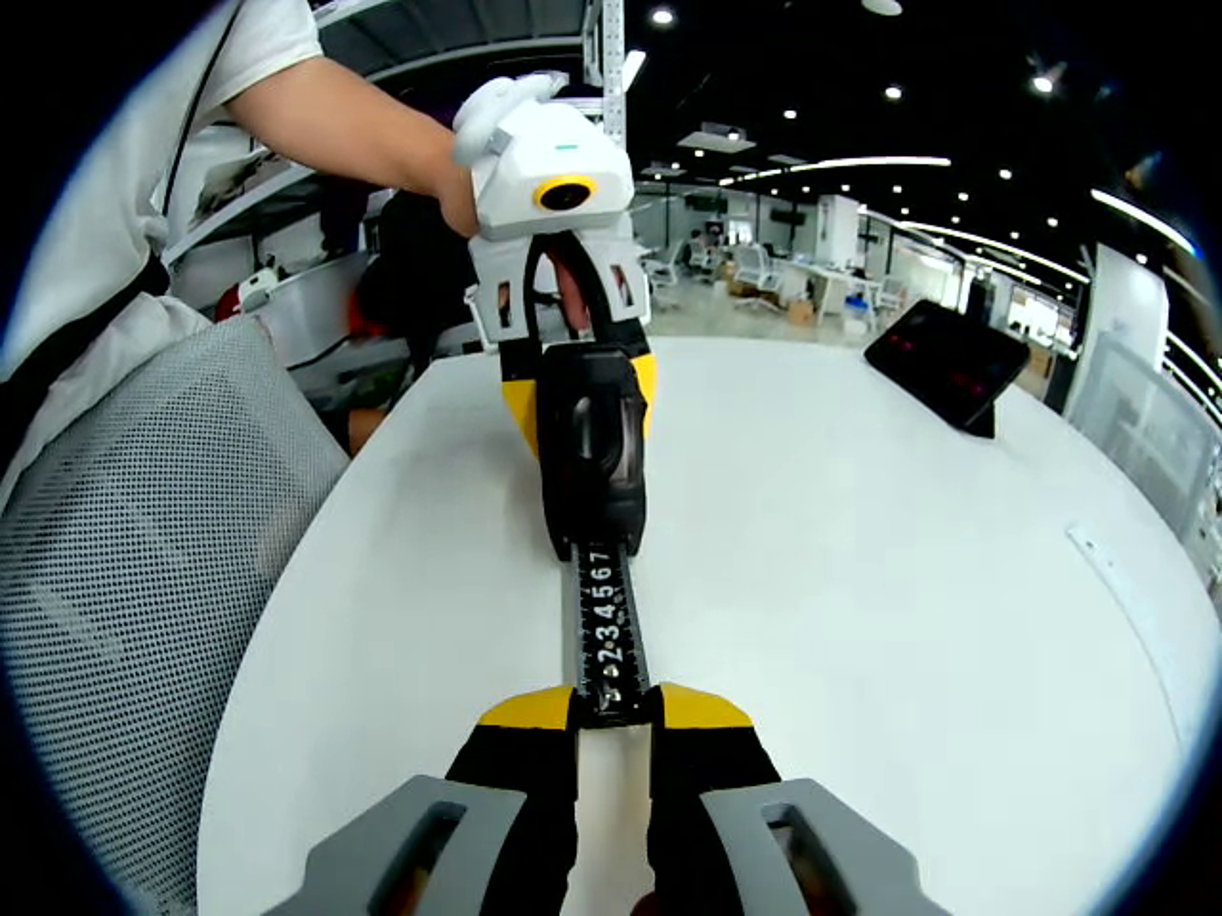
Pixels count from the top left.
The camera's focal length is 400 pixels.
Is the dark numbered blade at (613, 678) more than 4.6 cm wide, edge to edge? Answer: No
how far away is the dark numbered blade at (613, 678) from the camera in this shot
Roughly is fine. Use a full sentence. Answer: The dark numbered blade at (613, 678) is at a depth of 0.12 m.
